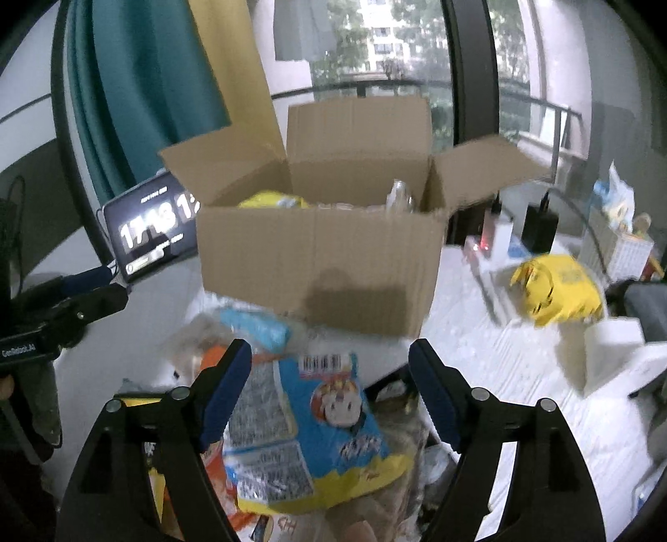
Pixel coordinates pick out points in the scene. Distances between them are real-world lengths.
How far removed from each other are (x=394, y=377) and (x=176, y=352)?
0.821 feet

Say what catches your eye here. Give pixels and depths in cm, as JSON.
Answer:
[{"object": "pale blue packet", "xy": [259, 329], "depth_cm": 20.9}, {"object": "blue cartoon-print packet", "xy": [309, 421], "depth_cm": 12.8}]

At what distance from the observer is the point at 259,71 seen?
32.2 cm

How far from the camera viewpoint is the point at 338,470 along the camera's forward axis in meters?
0.108

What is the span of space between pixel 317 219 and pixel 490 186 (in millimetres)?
157

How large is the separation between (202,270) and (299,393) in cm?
21.3

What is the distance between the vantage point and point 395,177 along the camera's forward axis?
398mm

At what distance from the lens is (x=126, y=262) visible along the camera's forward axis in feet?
1.246

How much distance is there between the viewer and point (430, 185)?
35.9 cm

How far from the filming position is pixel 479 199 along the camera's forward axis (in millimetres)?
177

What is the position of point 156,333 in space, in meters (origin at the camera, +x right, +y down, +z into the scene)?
(-0.239, 0.083, 0.288)

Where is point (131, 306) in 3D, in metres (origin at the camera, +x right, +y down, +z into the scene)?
(-0.337, 0.056, 0.337)

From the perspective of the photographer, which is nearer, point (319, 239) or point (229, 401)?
point (229, 401)

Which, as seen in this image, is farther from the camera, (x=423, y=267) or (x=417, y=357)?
(x=423, y=267)

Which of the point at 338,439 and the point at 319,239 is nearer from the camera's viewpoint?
the point at 338,439

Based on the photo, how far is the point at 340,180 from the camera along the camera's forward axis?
1.416 feet

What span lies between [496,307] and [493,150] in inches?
7.50

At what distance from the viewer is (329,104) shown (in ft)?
1.281
